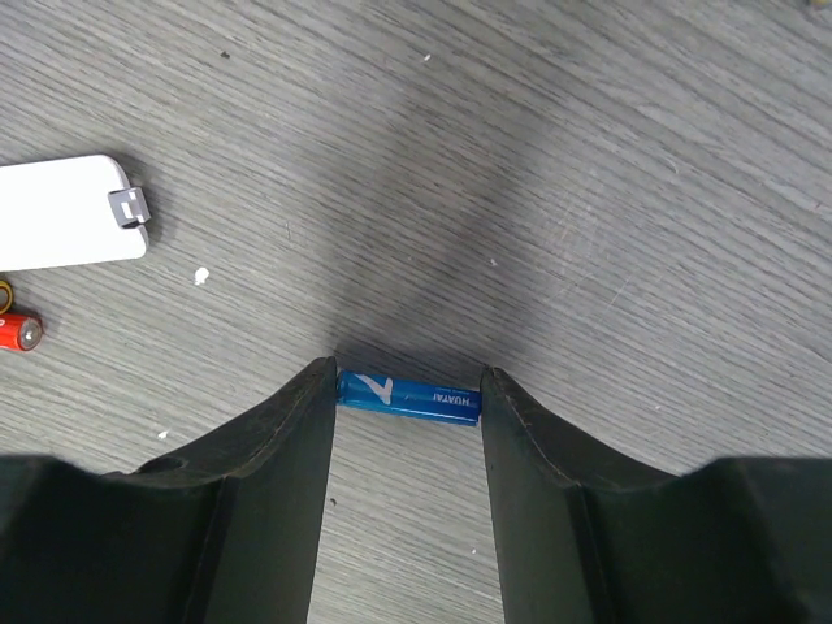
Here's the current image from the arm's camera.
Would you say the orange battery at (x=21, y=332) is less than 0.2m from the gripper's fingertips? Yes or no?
Yes.
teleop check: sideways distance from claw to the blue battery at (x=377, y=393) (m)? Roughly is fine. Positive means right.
-0.01
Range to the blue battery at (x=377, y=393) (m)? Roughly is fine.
0.15
